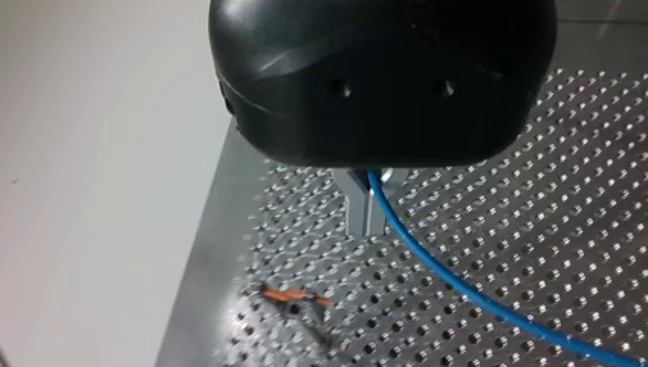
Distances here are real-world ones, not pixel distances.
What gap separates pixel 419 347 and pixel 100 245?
306 mm

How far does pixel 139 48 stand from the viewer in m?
0.561

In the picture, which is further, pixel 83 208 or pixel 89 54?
pixel 89 54

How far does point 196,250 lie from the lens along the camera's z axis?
0.425 meters

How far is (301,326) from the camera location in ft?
1.248

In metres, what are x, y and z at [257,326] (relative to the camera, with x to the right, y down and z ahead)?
(-0.060, 0.107, 0.387)

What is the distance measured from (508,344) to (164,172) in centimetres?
35.3

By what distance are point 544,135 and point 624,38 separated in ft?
0.449

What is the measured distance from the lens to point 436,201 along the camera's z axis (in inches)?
16.21

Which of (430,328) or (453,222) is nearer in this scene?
(430,328)

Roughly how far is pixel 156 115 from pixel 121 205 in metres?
0.110

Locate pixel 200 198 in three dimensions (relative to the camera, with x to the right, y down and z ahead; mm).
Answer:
(-124, 0, 451)

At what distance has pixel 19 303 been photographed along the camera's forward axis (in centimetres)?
42.5

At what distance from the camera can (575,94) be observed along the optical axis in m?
0.447

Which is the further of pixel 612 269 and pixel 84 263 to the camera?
pixel 84 263

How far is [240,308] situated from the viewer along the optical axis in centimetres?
39.5

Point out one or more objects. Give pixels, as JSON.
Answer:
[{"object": "blue cable", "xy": [457, 283]}]

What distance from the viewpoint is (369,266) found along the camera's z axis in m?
0.392
